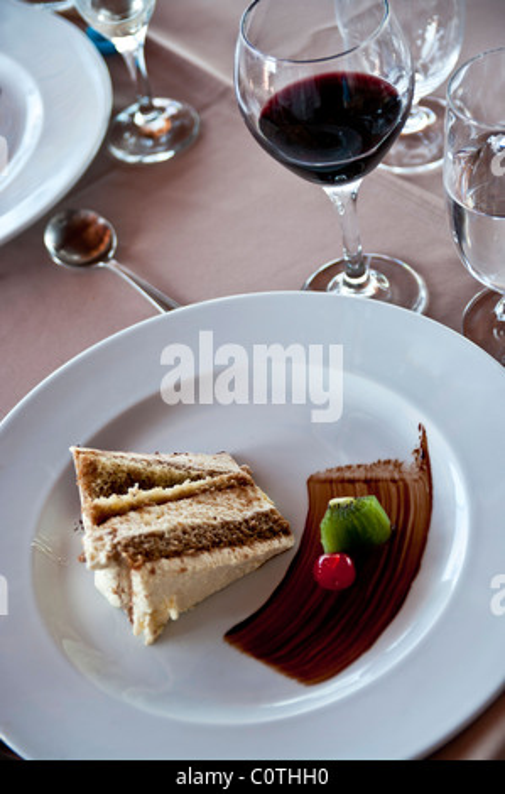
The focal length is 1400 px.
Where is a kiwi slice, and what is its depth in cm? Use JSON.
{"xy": [353, 526], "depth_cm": 69.2}
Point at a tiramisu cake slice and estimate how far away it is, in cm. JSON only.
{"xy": [171, 529], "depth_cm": 71.7}
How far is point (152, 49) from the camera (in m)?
1.02
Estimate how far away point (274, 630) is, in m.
0.68
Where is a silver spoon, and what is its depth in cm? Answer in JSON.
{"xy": [95, 250], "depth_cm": 88.2}
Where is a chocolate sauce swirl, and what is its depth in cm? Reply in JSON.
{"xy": [377, 588], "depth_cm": 68.4}
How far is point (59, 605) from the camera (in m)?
0.71
